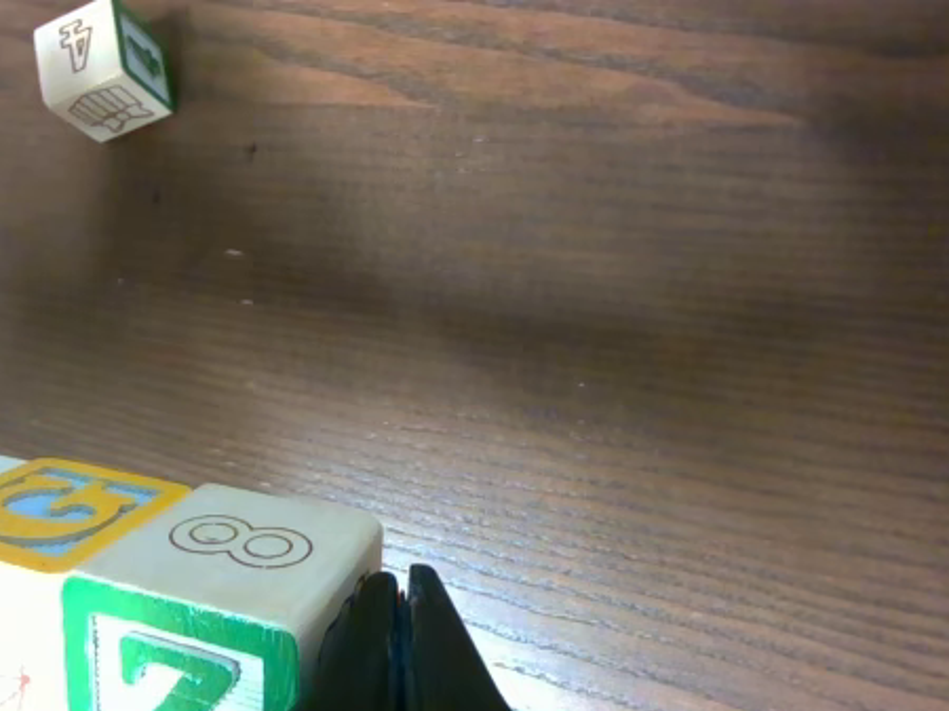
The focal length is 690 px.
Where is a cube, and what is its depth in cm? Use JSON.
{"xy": [100, 53], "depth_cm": 21.0}
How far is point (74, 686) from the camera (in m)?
0.083
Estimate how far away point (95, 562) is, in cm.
8.5
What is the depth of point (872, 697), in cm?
16.3
